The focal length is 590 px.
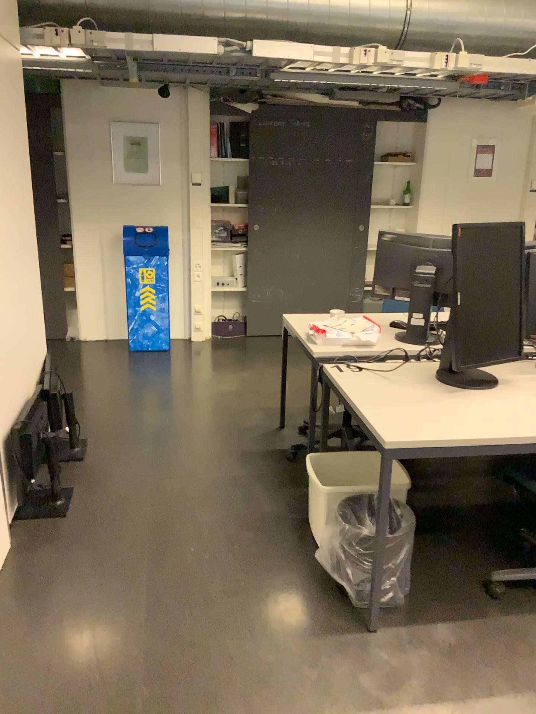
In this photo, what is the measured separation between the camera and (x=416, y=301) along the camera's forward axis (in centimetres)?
313

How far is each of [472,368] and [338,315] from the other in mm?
1110

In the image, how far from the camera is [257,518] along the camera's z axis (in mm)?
2766

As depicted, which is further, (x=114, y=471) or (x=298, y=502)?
(x=114, y=471)

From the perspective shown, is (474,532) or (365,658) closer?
(365,658)

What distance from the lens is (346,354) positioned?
2777mm

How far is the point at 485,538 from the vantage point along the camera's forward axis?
8.67 ft

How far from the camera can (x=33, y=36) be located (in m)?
3.09

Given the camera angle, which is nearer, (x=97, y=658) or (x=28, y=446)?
(x=97, y=658)

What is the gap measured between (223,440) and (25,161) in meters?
1.85

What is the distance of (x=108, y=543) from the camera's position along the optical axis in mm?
2533

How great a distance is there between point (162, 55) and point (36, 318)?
1581 millimetres

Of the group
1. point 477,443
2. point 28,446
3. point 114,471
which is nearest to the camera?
point 477,443

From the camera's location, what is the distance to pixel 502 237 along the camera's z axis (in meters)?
2.29

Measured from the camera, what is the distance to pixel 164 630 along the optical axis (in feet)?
6.77

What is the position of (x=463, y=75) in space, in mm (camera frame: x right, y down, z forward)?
(1147, -1600, 3467)

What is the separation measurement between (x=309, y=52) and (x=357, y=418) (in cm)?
223

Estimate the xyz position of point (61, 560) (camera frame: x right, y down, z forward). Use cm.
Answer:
(-83, 86, 241)

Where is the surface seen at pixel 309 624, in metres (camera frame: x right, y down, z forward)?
(0.15, 0.98, 2.10)

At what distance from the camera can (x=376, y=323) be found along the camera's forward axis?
3180mm

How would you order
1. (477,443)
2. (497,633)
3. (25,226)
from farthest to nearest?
1. (25,226)
2. (497,633)
3. (477,443)

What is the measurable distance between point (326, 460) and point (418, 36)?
257 cm

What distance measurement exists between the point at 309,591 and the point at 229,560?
0.37 meters
